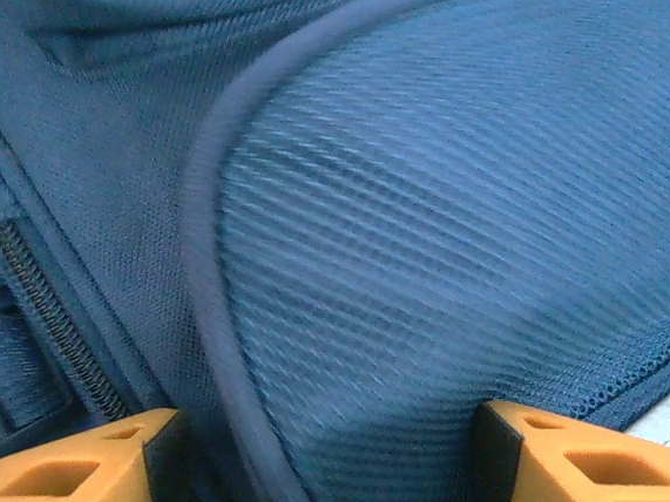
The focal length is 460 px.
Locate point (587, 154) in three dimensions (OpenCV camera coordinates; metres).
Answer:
(0.055, -0.021, 0.100)

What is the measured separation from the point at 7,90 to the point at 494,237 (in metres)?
0.111

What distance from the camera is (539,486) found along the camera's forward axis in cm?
6.6

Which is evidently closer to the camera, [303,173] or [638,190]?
[303,173]

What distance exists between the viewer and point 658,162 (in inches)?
4.18

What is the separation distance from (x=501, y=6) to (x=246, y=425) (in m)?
0.101

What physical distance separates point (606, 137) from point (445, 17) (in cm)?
4.4

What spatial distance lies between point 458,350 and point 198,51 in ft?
0.267

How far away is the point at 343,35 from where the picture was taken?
0.289 feet

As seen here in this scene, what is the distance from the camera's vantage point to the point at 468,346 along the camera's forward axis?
87 mm

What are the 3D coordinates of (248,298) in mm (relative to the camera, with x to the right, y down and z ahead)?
(-15, 8, 78)

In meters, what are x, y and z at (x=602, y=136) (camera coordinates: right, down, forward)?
(0.059, -0.025, 0.102)

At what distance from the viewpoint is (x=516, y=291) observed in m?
0.090

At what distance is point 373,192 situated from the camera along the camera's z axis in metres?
0.084

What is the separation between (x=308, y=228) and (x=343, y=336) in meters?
0.020

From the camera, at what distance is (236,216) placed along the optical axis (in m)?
0.080

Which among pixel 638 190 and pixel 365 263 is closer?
pixel 365 263

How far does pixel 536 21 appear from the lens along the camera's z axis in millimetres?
104

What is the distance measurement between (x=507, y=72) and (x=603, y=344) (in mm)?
62

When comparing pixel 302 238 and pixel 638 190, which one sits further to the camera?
pixel 638 190

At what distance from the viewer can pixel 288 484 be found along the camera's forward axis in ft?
0.246
